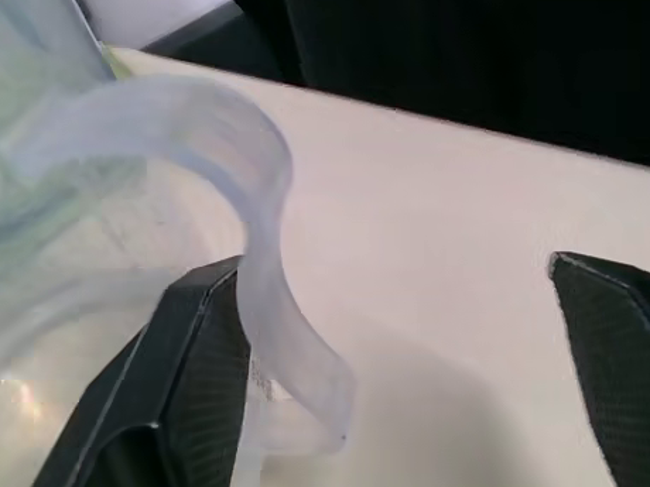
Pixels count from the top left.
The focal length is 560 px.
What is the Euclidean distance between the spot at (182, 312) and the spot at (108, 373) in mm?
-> 11 millimetres.
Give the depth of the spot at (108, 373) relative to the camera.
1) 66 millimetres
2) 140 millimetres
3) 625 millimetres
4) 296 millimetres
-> 1
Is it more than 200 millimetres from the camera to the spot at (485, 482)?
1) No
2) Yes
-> 1
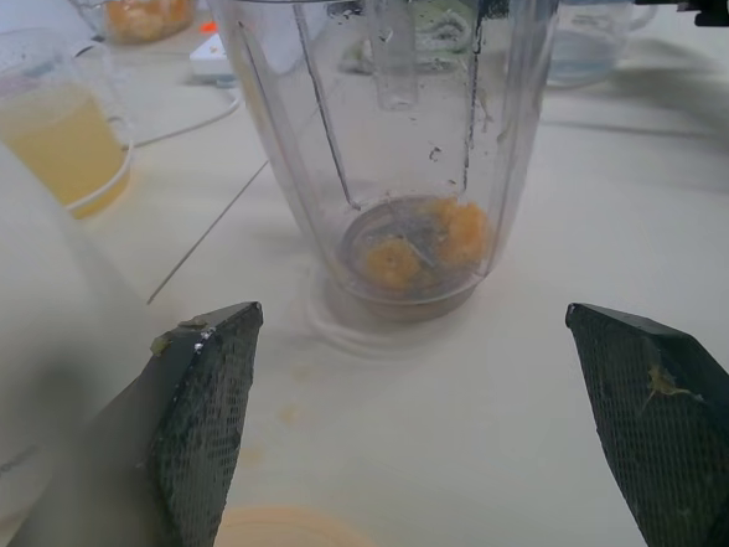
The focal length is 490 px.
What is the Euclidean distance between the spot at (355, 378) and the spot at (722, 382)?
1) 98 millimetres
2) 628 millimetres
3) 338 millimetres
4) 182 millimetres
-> 4
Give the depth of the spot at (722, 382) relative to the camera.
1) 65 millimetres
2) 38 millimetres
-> 1
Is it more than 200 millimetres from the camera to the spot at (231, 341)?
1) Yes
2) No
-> 2
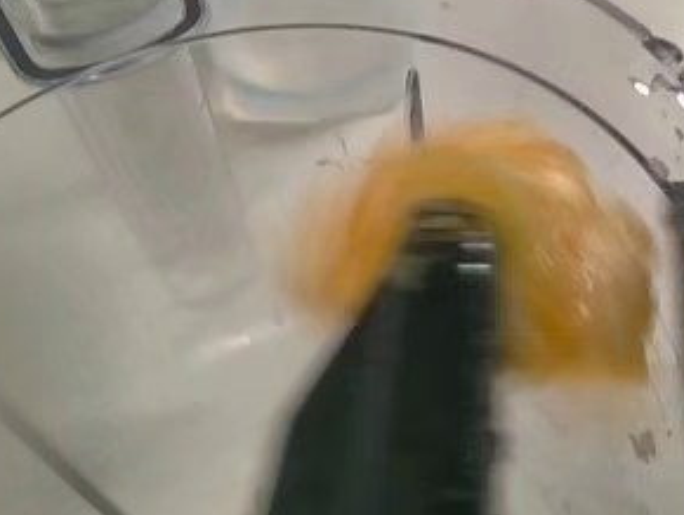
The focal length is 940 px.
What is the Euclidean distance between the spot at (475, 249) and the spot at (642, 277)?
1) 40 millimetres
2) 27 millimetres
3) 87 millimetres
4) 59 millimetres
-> 2
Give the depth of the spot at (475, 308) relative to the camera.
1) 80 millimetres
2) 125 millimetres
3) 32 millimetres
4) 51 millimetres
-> 1
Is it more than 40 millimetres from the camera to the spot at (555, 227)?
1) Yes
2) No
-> 1
